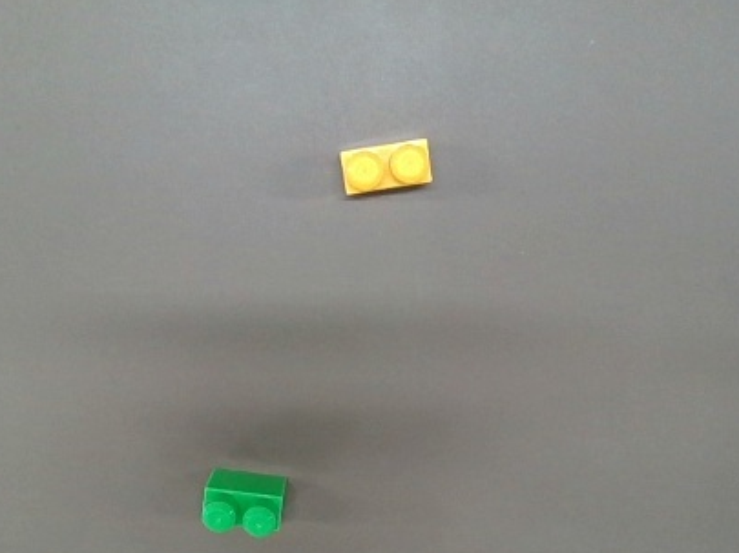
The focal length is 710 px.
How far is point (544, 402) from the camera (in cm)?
56.2
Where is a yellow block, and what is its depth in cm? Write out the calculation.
Location: (387, 166)
Endpoints: (344, 173), (429, 160)
Span in the image = √((429 - 344)² + (173 - 160)²) = 86 px
Physical span ≈ 6.1 cm
Distance from the camera = focal length · physical span / span in the image = 710 · 6.1 / 86 = 50.4 cm
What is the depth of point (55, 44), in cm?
50.4
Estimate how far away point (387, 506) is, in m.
0.582
